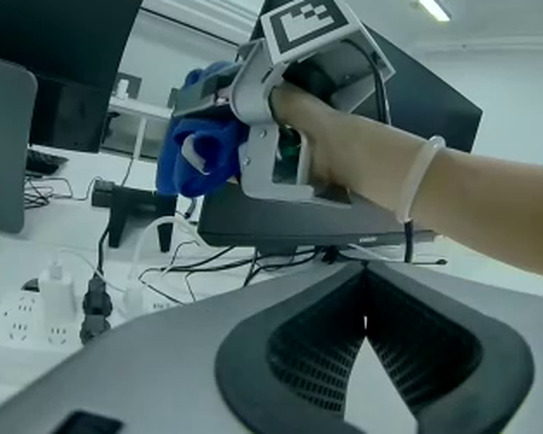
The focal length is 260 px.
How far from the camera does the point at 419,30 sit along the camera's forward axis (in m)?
3.067

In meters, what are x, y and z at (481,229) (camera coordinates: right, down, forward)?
(0.130, 0.016, 0.136)

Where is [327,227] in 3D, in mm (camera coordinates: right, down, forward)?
(92, 19, 444)

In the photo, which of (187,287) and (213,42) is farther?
(213,42)

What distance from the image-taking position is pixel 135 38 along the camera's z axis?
2.633 meters

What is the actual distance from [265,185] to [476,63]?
405.3 centimetres

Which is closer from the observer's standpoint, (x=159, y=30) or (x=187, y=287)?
(x=187, y=287)

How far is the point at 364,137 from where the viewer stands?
0.169 m

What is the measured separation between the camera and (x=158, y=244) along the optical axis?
0.528 meters

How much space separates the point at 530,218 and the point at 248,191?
186mm

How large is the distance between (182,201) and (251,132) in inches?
24.39

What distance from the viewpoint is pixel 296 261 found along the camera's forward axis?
1.882 feet

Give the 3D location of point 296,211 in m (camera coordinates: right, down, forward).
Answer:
(0.037, -0.007, 0.406)

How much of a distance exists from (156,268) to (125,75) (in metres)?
2.979

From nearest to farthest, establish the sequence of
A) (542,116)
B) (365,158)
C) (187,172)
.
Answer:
(365,158) < (187,172) < (542,116)

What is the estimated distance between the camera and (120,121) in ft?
9.537

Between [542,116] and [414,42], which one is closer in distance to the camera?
[542,116]

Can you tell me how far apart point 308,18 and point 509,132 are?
3.593 metres

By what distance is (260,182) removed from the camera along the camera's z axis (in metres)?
0.179

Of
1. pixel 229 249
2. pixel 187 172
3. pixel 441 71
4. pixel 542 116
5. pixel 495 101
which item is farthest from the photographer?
pixel 441 71

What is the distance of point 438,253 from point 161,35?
350.9 cm

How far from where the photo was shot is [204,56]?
2983mm

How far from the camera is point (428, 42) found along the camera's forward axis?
2.911 meters
